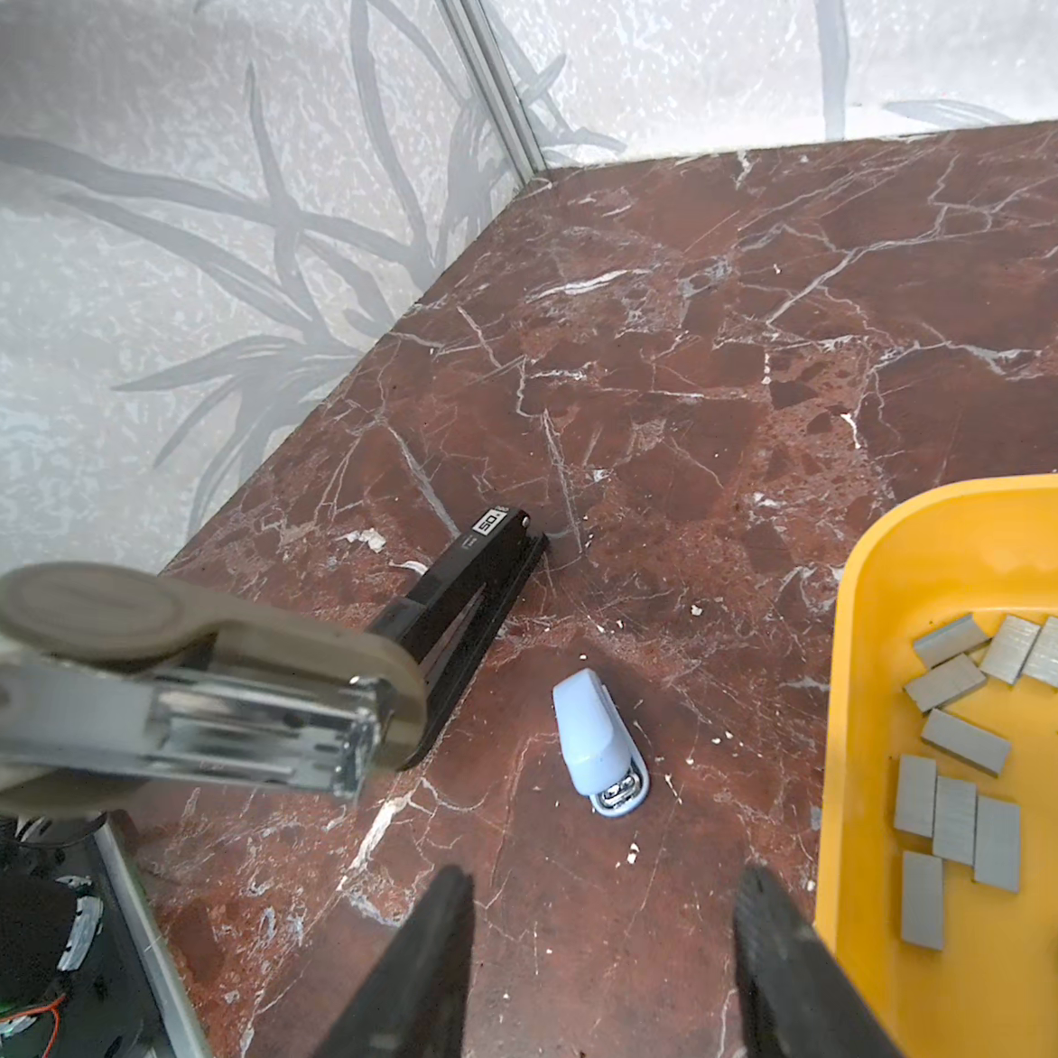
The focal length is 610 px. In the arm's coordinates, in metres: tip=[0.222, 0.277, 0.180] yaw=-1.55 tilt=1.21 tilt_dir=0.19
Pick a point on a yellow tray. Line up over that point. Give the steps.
Yellow tray: at (850, 655)
Going straight down, the gripper lands at: (781, 1008)
Offset right in the image ≈ 0.052 m
Offset up in the image ≈ 0.085 m
Image right, in the arm's axes = (cos(yaw), sin(yaw)) = (cos(-1.55), sin(-1.55)) = (0.021, -1.000)
Image up, in the arm's axes = (-sin(yaw), cos(yaw)) = (1.000, 0.021)
Move = offset right × image right + offset up × image up = 0.052 × (0.021, -1.000) + 0.085 × (1.000, 0.021) = (0.086, -0.050) m
Goal = tip + move = (0.222, 0.277) + (0.086, -0.050) = (0.308, 0.227) m
Distance to move = √(0.086² + (-0.050)²) = 0.099 m
Lined up already (within 0.02 m)? 0.099 ≥ 0.02, so no
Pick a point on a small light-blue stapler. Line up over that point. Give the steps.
Small light-blue stapler: at (600, 742)
Going straight down, the gripper lands at: (781, 1008)
Offset right in the image ≈ -0.050 m
Offset up in the image ≈ 0.085 m
Image right, in the arm's axes = (cos(yaw), sin(yaw)) = (cos(-1.55), sin(-1.55)) = (0.021, -1.000)
Image up, in the arm's axes = (-sin(yaw), cos(yaw)) = (1.000, 0.021)
Move = offset right × image right + offset up × image up = -0.050 × (0.021, -1.000) + 0.085 × (1.000, 0.021) = (0.084, 0.052) m
Goal = tip + move = (0.222, 0.277) + (0.084, 0.052) = (0.306, 0.329) m
Distance to move = √(0.084² + 0.052²) = 0.099 m
Lined up already (within 0.02 m)? 0.099 ≥ 0.02, so no
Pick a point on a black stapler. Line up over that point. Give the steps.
Black stapler: at (464, 601)
Going straight down, the gripper lands at: (781, 1008)
Offset right in the image ≈ -0.134 m
Offset up in the image ≈ 0.179 m
Image right, in the arm's axes = (cos(yaw), sin(yaw)) = (cos(-1.55), sin(-1.55)) = (0.021, -1.000)
Image up, in the arm's axes = (-sin(yaw), cos(yaw)) = (1.000, 0.021)
Move = offset right × image right + offset up × image up = -0.134 × (0.021, -1.000) + 0.179 × (1.000, 0.021) = (0.176, 0.138) m
Goal = tip + move = (0.222, 0.277) + (0.176, 0.138) = (0.398, 0.415) m
Distance to move = √(0.176² + 0.138²) = 0.224 m
Lined up already (within 0.02 m)? 0.224 ≥ 0.02, so no
